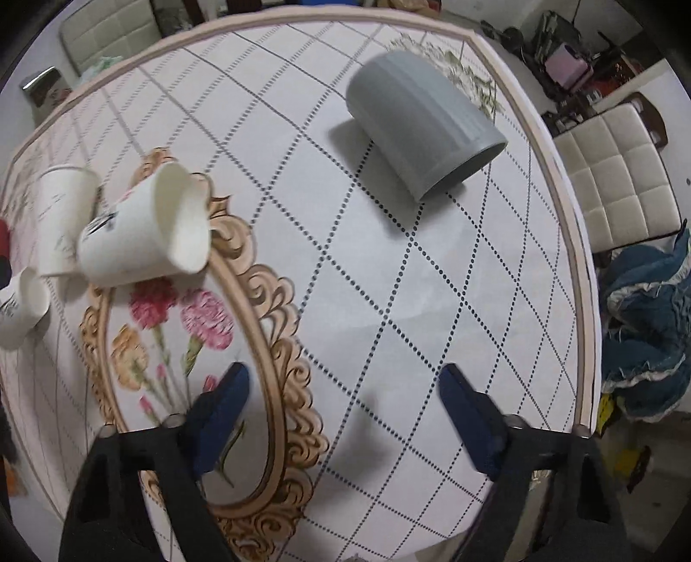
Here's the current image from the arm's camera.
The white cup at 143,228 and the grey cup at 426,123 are 17.1 cm apart.
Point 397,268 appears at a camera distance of 19.5 cm.
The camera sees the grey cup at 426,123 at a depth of 13.1 cm.
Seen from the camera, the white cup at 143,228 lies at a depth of 10.8 cm.
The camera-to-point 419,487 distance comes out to 18.7 cm.
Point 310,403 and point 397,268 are 11.8 cm apart.
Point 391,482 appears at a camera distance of 18.4 cm.
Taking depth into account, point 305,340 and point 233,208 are 11.1 cm apart.
